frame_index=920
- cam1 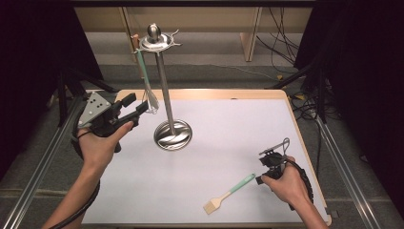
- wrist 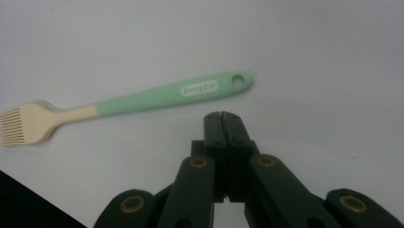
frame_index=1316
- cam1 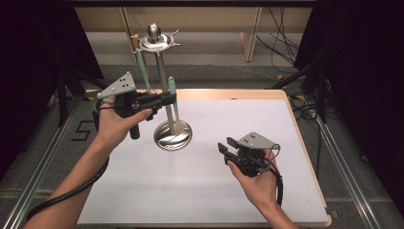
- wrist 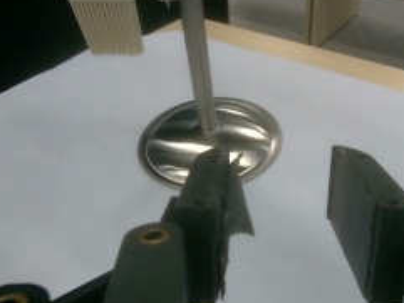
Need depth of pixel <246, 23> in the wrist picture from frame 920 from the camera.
13.4 cm
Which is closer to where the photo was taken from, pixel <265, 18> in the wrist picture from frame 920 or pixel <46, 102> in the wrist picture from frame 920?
pixel <265, 18> in the wrist picture from frame 920
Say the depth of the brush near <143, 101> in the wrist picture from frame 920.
14.8 cm
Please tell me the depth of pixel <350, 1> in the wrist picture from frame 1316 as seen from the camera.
185.4 cm
